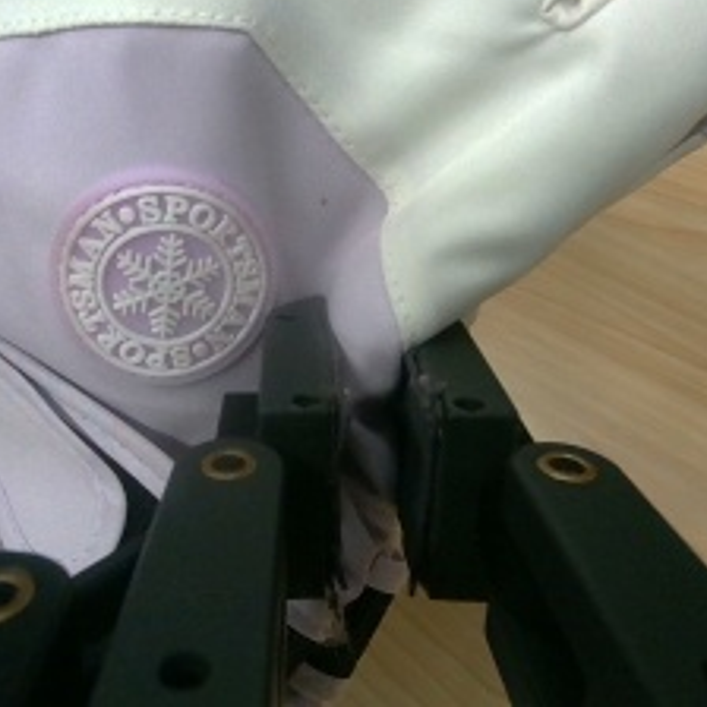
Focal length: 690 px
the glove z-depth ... 0.08m
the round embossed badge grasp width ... 0.03m
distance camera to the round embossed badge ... 0.09m
